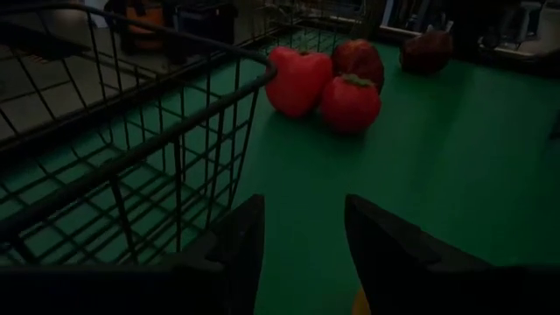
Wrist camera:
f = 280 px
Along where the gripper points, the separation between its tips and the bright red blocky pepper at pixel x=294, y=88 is 22.8 centimetres.
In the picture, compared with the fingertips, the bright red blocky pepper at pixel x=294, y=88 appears higher.
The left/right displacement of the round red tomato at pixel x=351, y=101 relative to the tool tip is 6.1 centimetres right.
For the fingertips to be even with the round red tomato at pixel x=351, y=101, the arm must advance 20.1 centimetres.
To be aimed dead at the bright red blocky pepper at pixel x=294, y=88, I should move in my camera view up.
